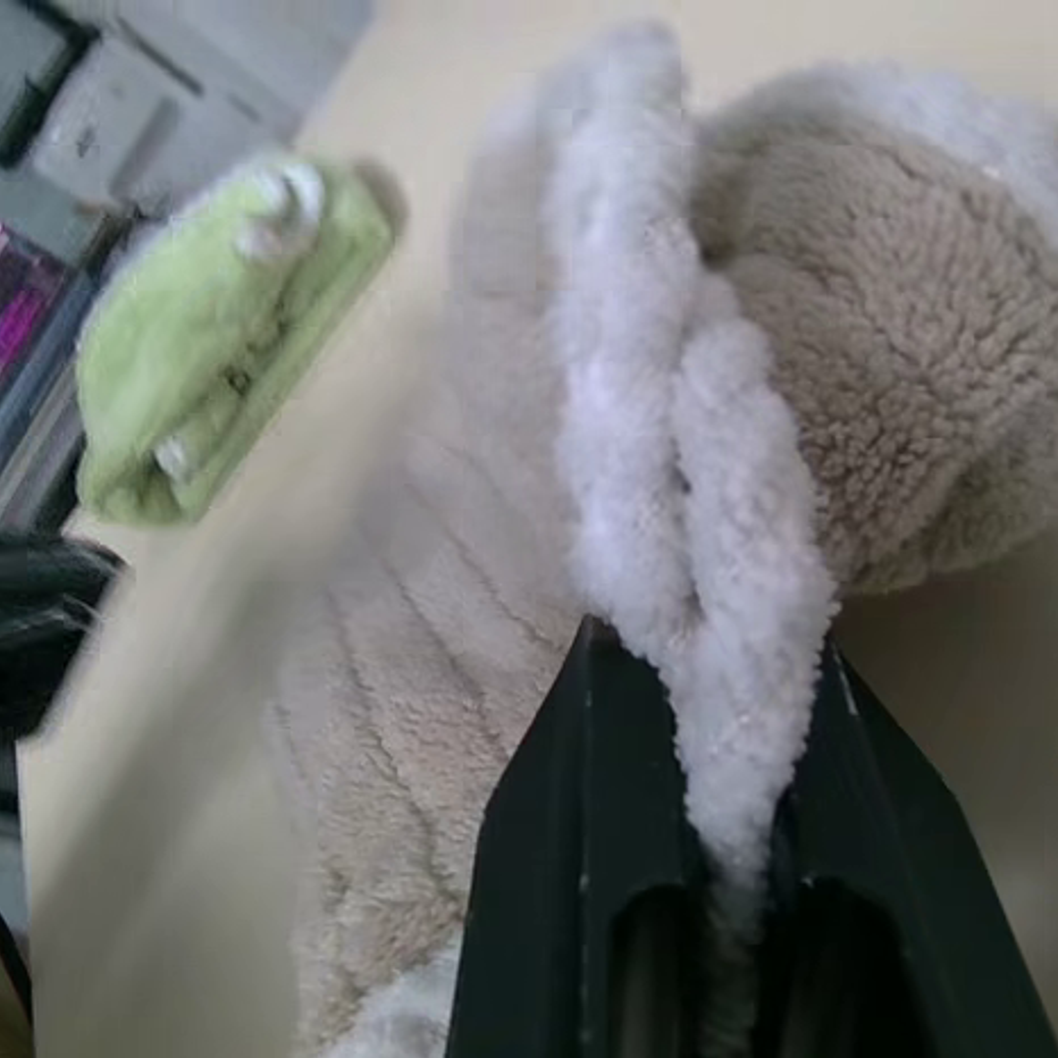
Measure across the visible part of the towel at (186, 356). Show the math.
True span ≈ 17.2 cm
Edge pixels: (82, 503), (322, 164)
Span in the image = √((322 − 82)² + (503 − 164)²) = 415 px
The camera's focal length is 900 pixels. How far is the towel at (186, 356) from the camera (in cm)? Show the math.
Depth = focal length × true span ÷ span in the image = 900 × 17.2 ÷ 415 = 37.3 cm
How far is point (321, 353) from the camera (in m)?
0.336
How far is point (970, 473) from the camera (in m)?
0.083
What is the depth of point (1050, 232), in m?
0.080
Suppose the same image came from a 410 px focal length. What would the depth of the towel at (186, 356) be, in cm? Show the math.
Depth = focal length × true span ÷ span in the image = 410 × 17.2 ÷ 415 = 17.0 cm
